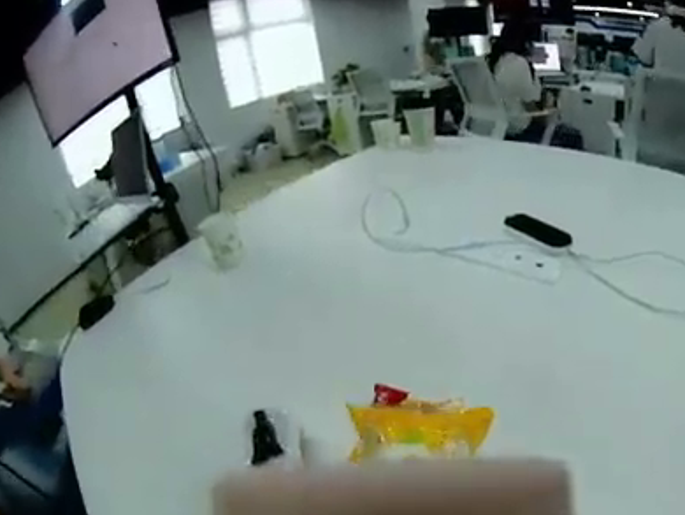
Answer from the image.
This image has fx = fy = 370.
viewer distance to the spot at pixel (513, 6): 202.5 cm.
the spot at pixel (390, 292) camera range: 46.4 cm.
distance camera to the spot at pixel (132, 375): 45.8 cm.
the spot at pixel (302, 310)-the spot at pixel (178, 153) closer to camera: The spot at pixel (302, 310).
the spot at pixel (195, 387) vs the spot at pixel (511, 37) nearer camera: The spot at pixel (195, 387).
